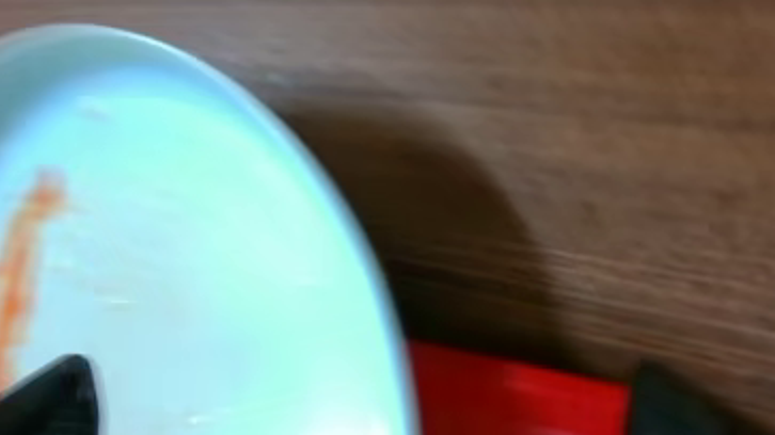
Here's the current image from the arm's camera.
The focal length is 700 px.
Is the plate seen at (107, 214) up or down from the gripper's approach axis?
Down.
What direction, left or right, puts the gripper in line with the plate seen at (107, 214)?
Left.
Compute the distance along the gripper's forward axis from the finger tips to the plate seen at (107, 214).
About 3.7 in.
